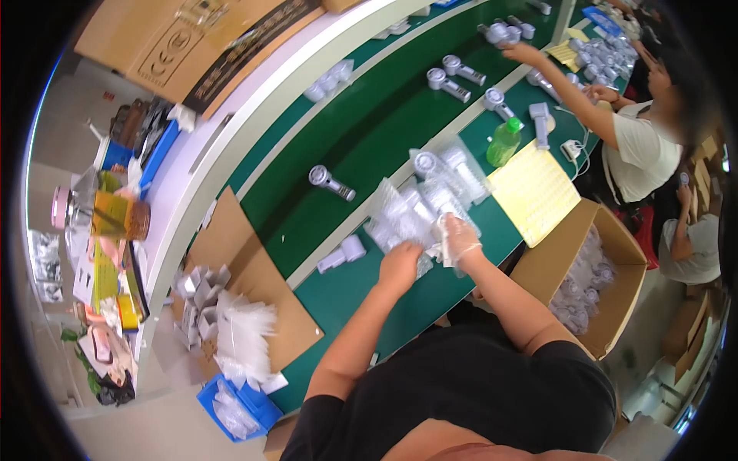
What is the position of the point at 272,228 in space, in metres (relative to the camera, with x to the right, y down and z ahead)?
(-0.361, -0.027, 0.767)

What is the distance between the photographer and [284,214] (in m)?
0.76

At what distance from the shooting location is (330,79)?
2.338ft

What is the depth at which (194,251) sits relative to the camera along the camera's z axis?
86.0 centimetres

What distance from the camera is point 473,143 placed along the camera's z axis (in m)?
0.64

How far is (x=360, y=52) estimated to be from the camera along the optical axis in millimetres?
696

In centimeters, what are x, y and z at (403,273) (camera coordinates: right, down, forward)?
(3.9, 5.4, 34.4)

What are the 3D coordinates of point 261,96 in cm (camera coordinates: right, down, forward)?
(-14.0, -17.1, 22.7)

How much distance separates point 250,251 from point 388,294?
0.64 metres

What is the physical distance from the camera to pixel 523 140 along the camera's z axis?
571mm

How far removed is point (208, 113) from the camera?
0.23 m

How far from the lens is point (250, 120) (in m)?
0.24

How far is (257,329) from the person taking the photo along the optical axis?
2.131ft
